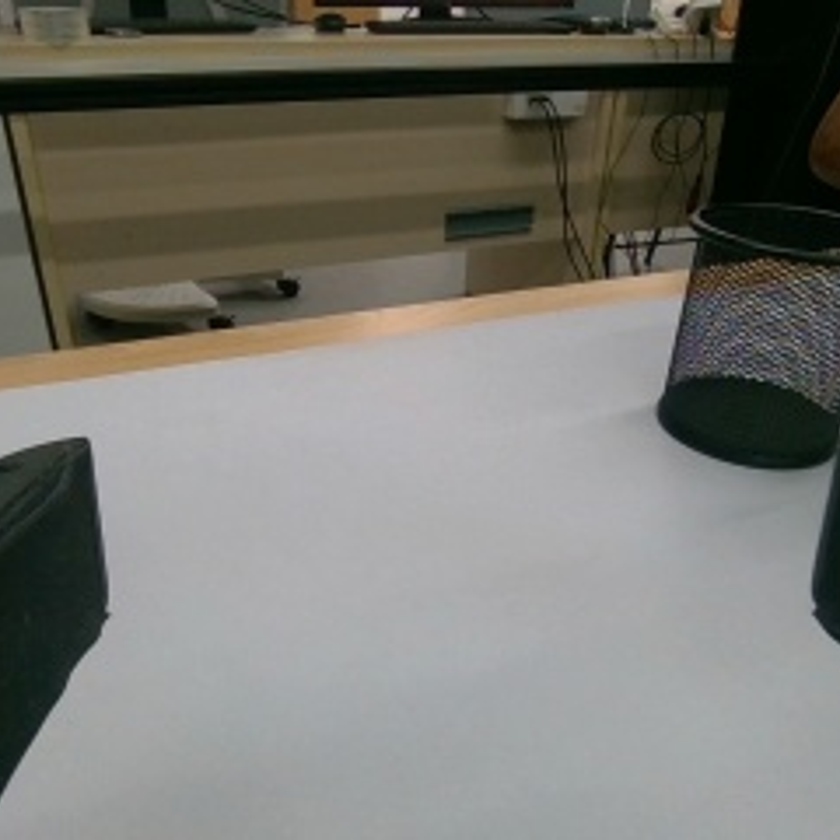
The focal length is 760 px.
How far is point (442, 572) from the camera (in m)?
0.274
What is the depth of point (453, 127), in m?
1.485
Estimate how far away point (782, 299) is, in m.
0.304
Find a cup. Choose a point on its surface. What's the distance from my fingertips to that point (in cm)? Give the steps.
Where the fingertips would meet: at (440, 470), depth ≈ 11.4 cm
Cup: at (792, 274), depth ≈ 29.8 cm
Ahead = object depth − fingertip depth = 29.8 − 11.4 = 18.4 cm
Right of the fingertips ≈ 15.5 cm
Down from the fingertips ≈ -6.5 cm
Total distance = √(ahead² + right² + down²) = √(18.4² + 15.5² + (-6.5)²) = 24.9 cm
